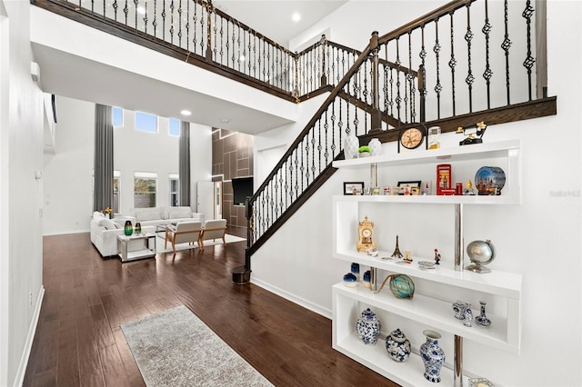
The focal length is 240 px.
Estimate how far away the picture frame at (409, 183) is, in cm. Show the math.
Edge pixels: (397, 184), (421, 184)
Actual size ≈ 21.3 cm
Size in pixels = 421 − 397 = 24 px
Depth = focal length × actual size / size in pixels = 240 × 21.3 / 24 = 213.0 cm
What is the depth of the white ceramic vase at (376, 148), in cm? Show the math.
Edge pixels: (375, 138), (375, 155)
Actual size ≈ 16.4 cm
Size in pixels = 155 − 138 = 17 px
Depth = focal length × actual size / size in pixels = 240 × 16.4 / 17 = 231.5 cm
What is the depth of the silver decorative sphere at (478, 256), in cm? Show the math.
Edge pixels: (481, 240), (481, 273)
Actual size ≈ 23.2 cm
Size in pixels = 273 − 240 = 33 px
Depth = focal length × actual size / size in pixels = 240 × 23.2 / 33 = 168.7 cm
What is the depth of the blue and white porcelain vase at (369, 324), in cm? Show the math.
Edge pixels: (368, 308), (368, 344)
Actual size ≈ 33.9 cm
Size in pixels = 344 − 308 = 36 px
Depth = focal length × actual size / size in pixels = 240 × 33.9 / 36 = 226.0 cm
